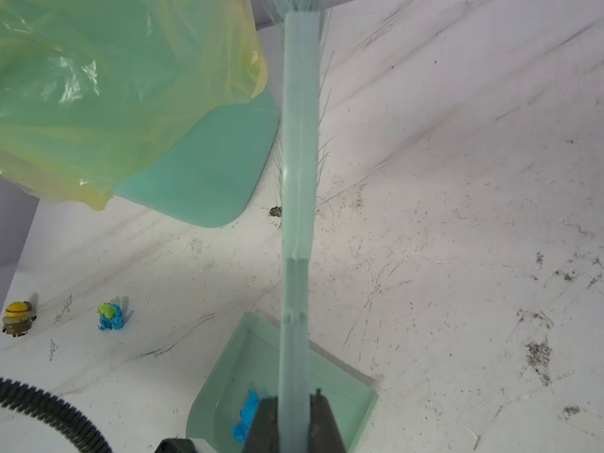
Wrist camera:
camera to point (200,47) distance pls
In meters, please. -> 0.230 meters
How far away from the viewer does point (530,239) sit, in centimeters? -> 26.7 centimeters
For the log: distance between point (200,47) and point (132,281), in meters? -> 0.317 meters
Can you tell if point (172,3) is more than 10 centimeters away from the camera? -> yes
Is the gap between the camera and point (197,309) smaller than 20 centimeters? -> no
